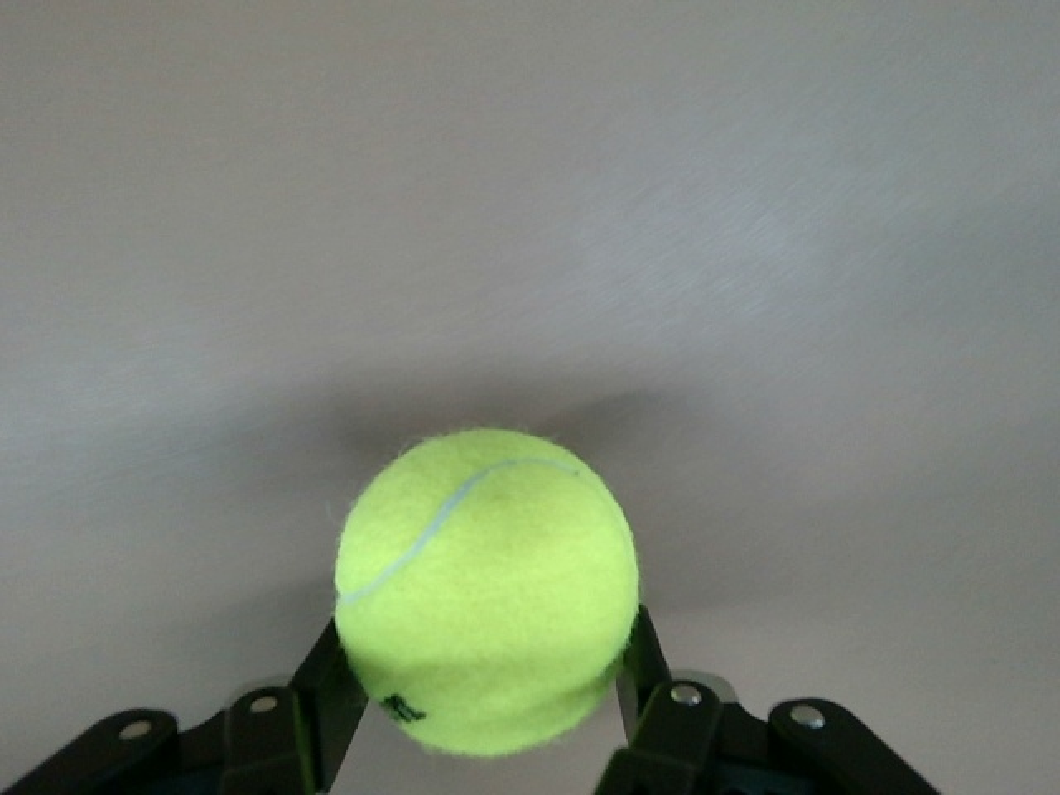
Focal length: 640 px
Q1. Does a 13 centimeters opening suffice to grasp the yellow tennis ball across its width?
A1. yes

